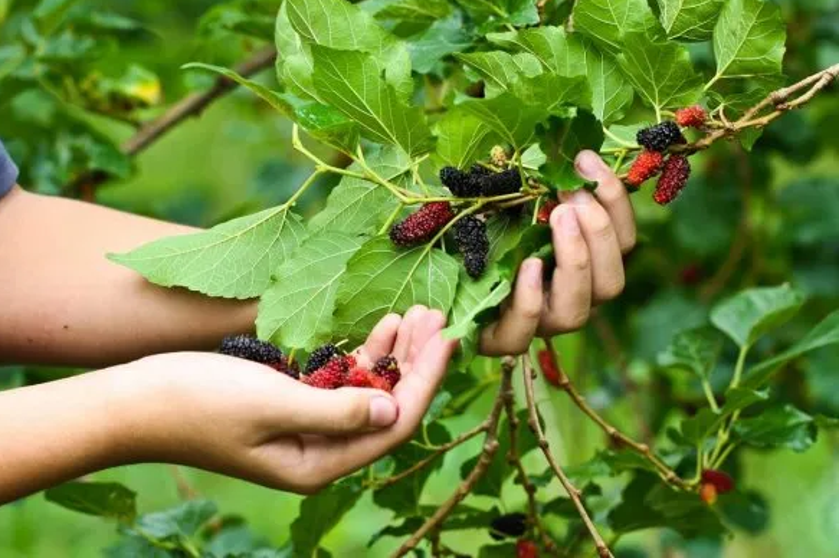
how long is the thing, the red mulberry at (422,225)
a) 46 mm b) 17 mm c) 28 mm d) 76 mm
c
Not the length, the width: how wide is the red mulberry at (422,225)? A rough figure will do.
13 mm.
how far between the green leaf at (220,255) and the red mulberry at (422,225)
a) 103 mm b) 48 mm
a
